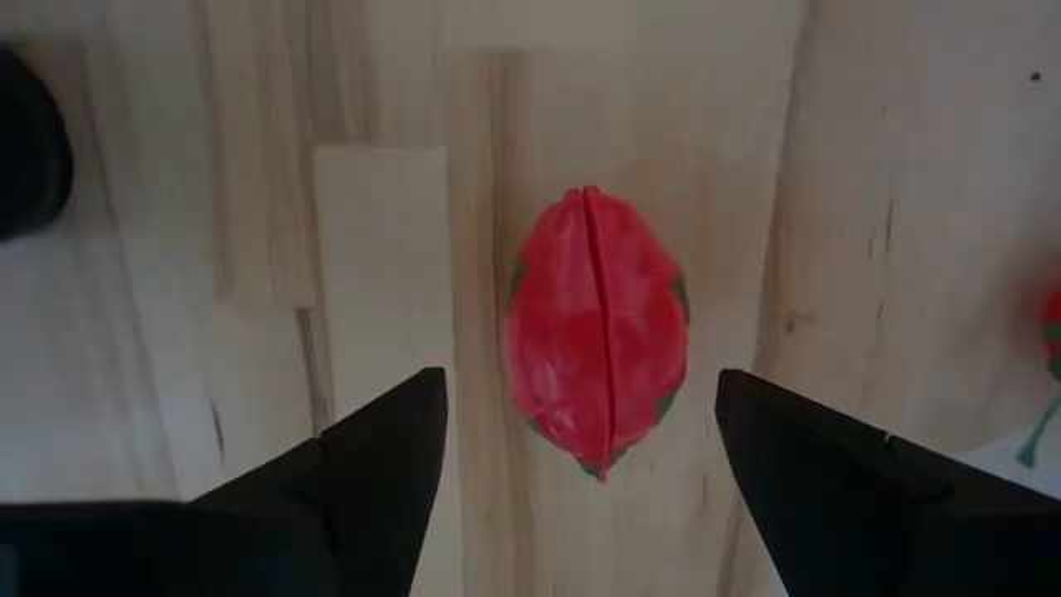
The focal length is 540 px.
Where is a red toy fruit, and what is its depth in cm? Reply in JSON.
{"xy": [595, 329], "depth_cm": 11.5}
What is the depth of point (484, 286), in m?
0.166
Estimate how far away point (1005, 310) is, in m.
0.149
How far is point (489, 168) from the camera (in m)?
0.155
